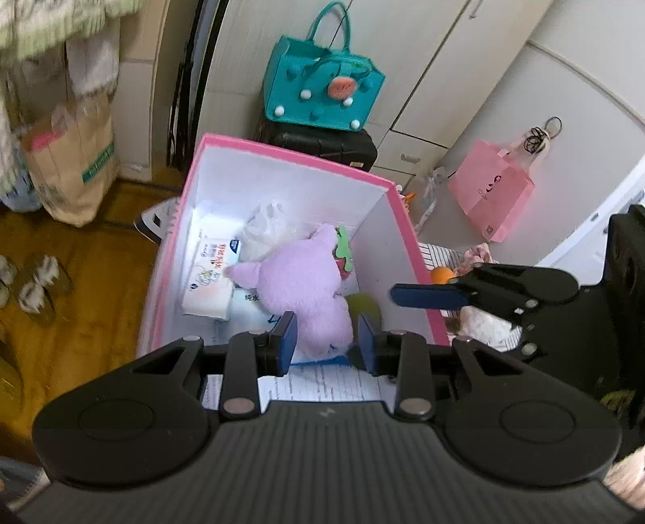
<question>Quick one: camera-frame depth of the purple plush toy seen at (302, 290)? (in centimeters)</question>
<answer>about 24.7 centimeters</answer>
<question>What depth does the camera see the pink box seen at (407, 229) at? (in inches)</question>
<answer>about 11.1 inches</answer>
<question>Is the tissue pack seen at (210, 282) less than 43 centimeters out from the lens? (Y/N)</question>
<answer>Y</answer>
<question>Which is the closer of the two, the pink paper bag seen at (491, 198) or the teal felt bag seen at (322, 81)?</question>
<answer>the teal felt bag</answer>
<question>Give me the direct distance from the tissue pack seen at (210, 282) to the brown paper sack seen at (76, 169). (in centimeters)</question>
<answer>about 73.4 centimeters</answer>
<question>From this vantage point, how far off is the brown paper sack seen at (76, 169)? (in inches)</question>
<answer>about 23.8 inches</answer>
